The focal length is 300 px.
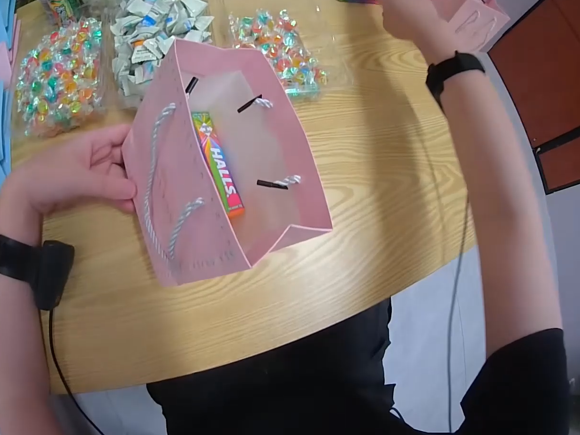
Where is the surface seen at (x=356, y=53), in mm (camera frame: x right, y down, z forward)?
(103, -235, 375)

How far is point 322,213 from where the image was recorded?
18.4 centimetres

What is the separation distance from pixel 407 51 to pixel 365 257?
34.0 centimetres

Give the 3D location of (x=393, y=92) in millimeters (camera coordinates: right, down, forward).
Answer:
(153, -175, 376)

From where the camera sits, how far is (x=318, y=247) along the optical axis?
1.020 feet

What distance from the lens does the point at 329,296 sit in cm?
30.9

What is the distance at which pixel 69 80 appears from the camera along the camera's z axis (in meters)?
0.21

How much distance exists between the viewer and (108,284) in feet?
0.80

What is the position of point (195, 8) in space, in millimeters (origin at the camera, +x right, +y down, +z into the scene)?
(-99, -233, 254)

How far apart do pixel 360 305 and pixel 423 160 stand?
21.0cm

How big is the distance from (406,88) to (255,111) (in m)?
0.29

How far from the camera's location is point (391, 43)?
0.40 m

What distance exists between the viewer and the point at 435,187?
0.37m

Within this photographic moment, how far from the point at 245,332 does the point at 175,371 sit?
8.6 centimetres

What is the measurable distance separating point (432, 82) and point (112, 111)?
1.182 feet

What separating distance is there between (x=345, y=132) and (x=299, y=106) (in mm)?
63

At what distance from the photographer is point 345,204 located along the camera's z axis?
0.33 meters

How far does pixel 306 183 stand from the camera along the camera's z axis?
19.2 centimetres
